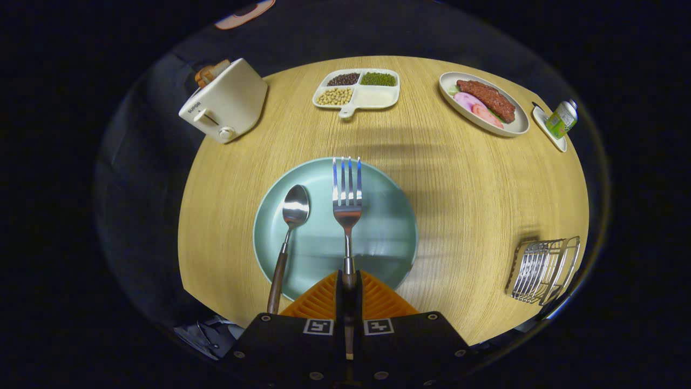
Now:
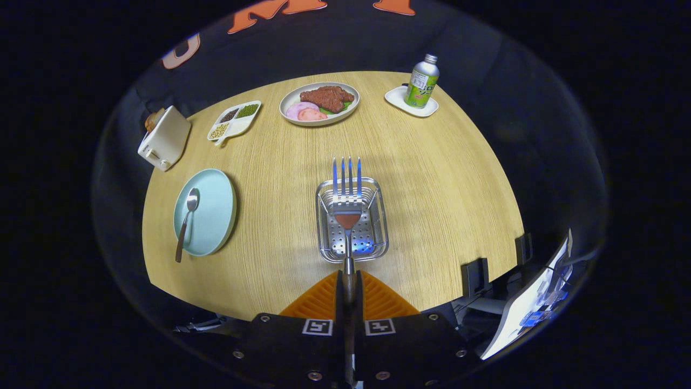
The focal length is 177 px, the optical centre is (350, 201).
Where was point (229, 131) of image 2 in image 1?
[358, 100]
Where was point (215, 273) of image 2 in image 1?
hidden
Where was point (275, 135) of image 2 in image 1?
[445, 128]
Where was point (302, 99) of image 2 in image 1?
[464, 90]
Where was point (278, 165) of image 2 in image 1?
[466, 178]
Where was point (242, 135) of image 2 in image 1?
[383, 111]
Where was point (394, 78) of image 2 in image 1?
[522, 93]
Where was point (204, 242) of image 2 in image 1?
hidden
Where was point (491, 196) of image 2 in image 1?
out of view
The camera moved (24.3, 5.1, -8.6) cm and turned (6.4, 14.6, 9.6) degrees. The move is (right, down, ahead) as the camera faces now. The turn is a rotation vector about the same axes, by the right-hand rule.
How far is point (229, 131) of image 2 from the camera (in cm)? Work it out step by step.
Match in image 1: (358, 100)
Lens distortion: too large to triangulate
Depth ≈ 36.9 cm
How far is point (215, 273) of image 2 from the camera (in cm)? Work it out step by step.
Match in image 1: hidden, so can't triangulate
Depth ≈ 26.1 cm
